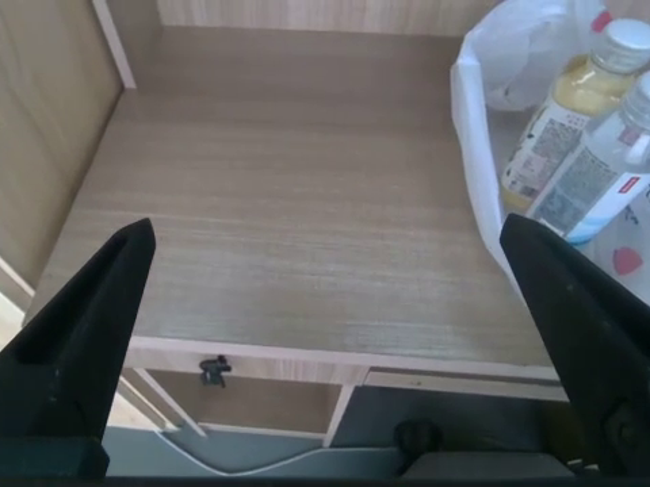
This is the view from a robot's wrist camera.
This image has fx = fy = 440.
[request] What is the Euclidean distance between point [249, 57] and point [294, 429]? Give it in inches.
[reply] 28.3 inches
[request] is point [64, 49] nearer to camera compared to point [294, 429]
Return a boolean.
[reply] True
[request] camera to point [249, 57] distance pls
Give it in inches.
[reply] 24.4 inches
[request] I want to know how far point [363, 463] is from point [64, 49]. Give it in inches.
[reply] 38.3 inches
[request] Work out which of point [199, 245] and point [363, 463] is closer to the camera.
[reply] Point [199, 245]
